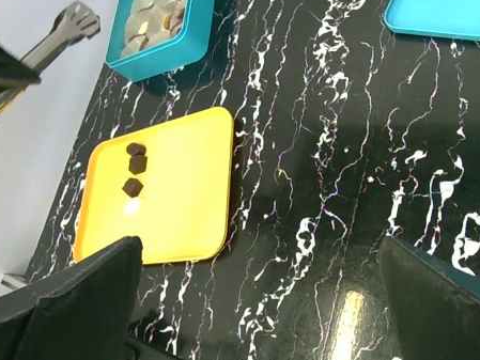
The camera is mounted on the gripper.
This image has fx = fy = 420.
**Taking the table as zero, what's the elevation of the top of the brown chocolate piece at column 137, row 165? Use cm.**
1.5 cm

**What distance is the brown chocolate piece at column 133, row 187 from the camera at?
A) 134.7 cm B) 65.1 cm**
B)

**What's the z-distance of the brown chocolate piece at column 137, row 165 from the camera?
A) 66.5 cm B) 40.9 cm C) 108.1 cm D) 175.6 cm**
A)

